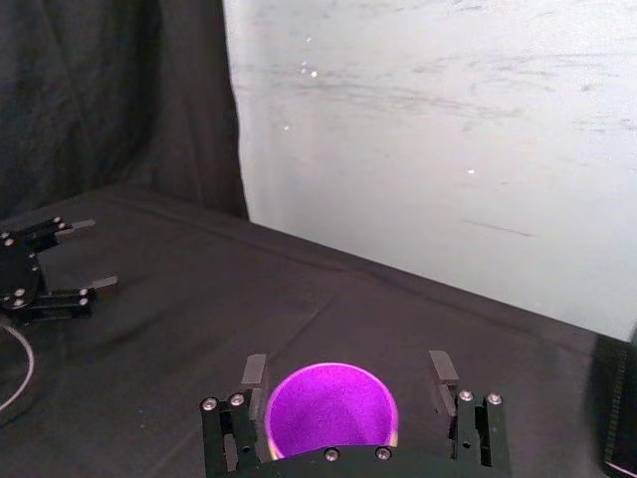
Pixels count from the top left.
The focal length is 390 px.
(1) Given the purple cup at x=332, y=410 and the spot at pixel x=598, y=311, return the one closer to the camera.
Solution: the purple cup at x=332, y=410
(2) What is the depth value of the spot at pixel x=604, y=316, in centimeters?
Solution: 61 centimeters
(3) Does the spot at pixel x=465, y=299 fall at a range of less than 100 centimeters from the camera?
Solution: yes
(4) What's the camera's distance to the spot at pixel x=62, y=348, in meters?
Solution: 0.39 meters
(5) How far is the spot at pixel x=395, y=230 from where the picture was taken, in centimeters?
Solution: 79 centimeters
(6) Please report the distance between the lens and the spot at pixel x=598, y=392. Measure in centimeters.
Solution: 31 centimeters
